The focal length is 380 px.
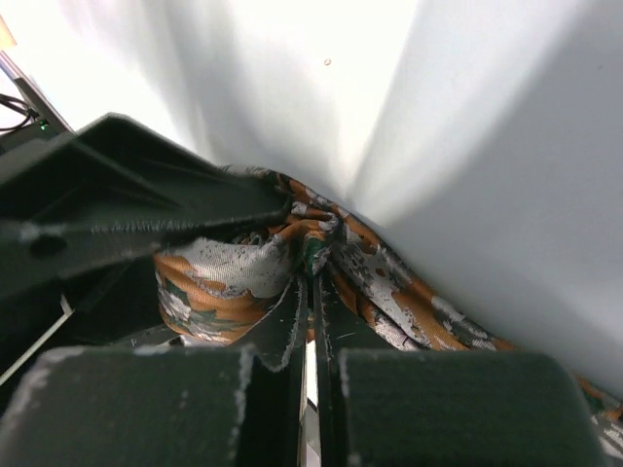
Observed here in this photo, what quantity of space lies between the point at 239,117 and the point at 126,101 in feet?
0.47

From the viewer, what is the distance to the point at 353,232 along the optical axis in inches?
5.60

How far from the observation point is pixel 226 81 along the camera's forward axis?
159 mm

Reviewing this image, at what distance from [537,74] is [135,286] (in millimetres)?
176

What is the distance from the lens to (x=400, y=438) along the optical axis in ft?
0.10

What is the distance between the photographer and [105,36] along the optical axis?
0.23 m

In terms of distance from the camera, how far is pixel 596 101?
74mm

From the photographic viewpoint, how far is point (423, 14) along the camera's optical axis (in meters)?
0.09

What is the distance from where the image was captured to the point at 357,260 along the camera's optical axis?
0.472 ft

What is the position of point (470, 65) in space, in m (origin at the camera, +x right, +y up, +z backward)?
(0.037, 0.039, -0.087)

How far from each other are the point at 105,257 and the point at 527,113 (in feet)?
0.44

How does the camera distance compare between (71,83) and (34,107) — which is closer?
(71,83)

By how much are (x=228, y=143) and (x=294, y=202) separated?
5.3 cm

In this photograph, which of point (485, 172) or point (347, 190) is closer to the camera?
point (485, 172)

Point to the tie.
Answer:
(389, 282)

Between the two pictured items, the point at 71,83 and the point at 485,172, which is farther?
the point at 71,83

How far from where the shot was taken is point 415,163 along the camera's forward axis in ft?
0.37

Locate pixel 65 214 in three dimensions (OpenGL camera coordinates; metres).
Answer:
(-0.081, 0.006, -0.127)
